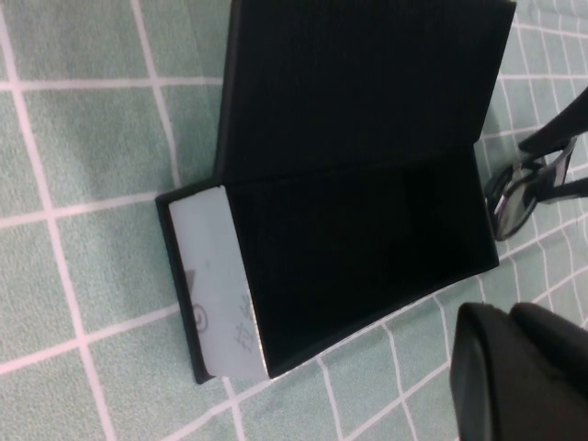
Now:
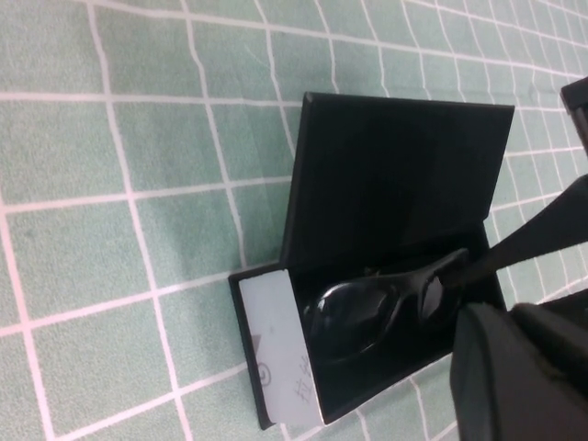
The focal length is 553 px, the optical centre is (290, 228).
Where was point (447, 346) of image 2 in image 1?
[426, 288]
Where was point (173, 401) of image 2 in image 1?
[76, 349]
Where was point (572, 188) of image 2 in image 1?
moved
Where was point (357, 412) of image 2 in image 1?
[319, 361]
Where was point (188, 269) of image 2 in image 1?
[99, 186]
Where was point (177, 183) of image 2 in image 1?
[84, 74]
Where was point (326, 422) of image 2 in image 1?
[272, 374]
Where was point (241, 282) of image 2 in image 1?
[171, 205]
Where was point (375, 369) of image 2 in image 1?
[337, 312]
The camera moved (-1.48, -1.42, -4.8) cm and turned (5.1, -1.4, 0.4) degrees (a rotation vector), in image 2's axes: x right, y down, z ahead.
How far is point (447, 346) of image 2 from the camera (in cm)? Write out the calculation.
In image 1: (426, 288)
Lens distortion: small
Without the rotation = (426, 288) rotated by (-5.1, 1.4, -0.4) degrees = (443, 338)
Parallax in y = 338 - 346 = -8 px, too small to triangulate
Estimated depth: about 27.5 cm
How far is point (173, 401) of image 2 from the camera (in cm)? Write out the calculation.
In image 1: (76, 349)
Lens distortion: small
Without the rotation = (76, 349) rotated by (-5.1, 1.4, -0.4) degrees = (88, 402)
Parallax in x = 88 - 173 = -85 px
Pixels from centre = 88 - 290 = -202 px
Depth = (focal length * move right - pixels from centre * move ahead) / parallax = (553 * (-1.48) - (-202) * (-4.8)) / (-85) = (-818.44 - 969.6) / (-85) = -1788.04 / (-85) = 21.0 cm
